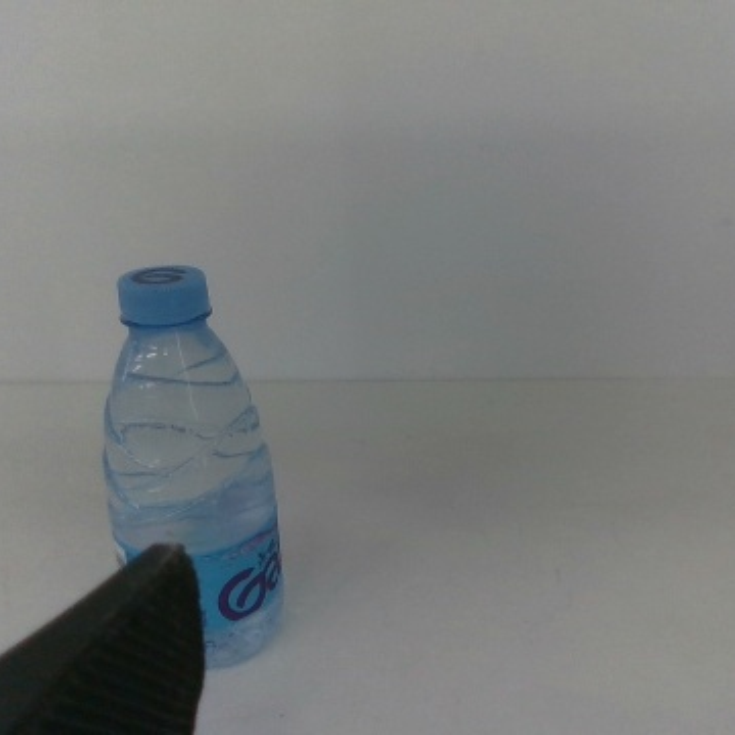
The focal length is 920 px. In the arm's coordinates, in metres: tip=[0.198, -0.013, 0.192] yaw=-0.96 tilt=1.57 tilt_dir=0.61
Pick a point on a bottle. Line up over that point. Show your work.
Bottle: pixel (186, 460)
Where the gripper would land: below the image
Offset right in the image ~ -0.100 m
Offset up in the image ~ 0.211 m
Image right, in the arm's axes = (cos(yaw), sin(yaw)) = (cos(-0.96), sin(-0.96)) = (0.574, -0.819)
Image up, in the arm's axes = (-sin(yaw), cos(yaw)) = (0.819, 0.574)
Move = offset right * image right + offset up * image up = -0.100 * (0.574, -0.819) + 0.211 * (0.819, 0.574) = (0.115, 0.203) m
Target = tip + move = (0.198, -0.013) + (0.115, 0.203) = (0.313, 0.190) m
Length of the move = sqrt(0.115**2 + 0.203**2) = 0.233 m
Lined up before moving (within 0.02 m)? 0.233 >= 0.02, so no
